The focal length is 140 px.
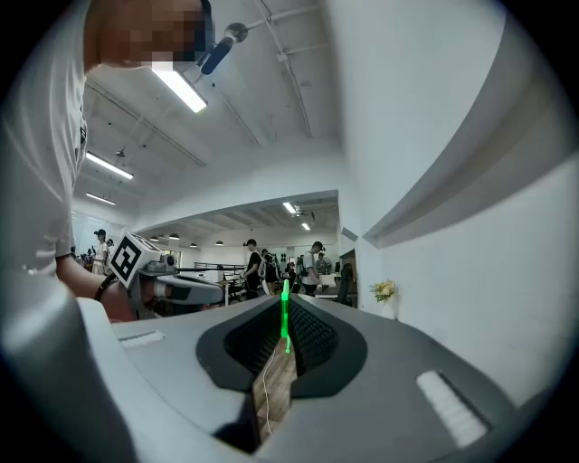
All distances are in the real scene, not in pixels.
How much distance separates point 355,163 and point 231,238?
17.750ft

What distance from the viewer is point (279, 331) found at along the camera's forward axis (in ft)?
0.310

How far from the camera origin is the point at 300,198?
1991 mm

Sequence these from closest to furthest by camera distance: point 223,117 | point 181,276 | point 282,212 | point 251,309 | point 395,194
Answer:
1. point 251,309
2. point 181,276
3. point 395,194
4. point 223,117
5. point 282,212

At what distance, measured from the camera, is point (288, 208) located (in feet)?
13.738

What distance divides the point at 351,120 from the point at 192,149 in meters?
2.956

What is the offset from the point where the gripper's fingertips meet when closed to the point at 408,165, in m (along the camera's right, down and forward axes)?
(0.460, -0.302, 0.290)

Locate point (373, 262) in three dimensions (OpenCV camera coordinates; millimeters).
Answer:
(883, 346, 1299)

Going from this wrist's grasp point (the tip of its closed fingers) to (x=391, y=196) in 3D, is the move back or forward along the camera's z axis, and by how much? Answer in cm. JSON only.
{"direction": "forward", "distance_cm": 49.1}

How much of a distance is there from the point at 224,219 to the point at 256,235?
1.463 m

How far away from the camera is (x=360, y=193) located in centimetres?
124.4

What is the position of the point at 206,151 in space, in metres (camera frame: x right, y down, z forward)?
(-1.765, -1.676, 2.417)

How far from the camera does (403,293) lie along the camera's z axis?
0.740 m

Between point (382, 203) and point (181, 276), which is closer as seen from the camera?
point (181, 276)

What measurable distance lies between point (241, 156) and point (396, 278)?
2.949 m

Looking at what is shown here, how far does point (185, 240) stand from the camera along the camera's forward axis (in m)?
5.594

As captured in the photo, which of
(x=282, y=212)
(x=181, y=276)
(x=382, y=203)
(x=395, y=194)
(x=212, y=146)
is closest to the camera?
(x=181, y=276)

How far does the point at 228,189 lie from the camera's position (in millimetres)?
2309

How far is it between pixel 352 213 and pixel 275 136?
1.944 m

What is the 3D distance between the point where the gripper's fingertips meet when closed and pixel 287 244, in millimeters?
5247

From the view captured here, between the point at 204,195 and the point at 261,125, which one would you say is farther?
the point at 204,195

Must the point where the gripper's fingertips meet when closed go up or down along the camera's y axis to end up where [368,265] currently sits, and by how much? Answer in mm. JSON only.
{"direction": "down", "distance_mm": 322}

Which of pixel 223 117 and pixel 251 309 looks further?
pixel 223 117

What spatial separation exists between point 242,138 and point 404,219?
2776 mm

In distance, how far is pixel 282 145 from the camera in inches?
84.76

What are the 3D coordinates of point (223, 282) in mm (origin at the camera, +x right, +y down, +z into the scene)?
(-1541, 1232, 2914)

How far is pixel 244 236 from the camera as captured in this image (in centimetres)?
540.9
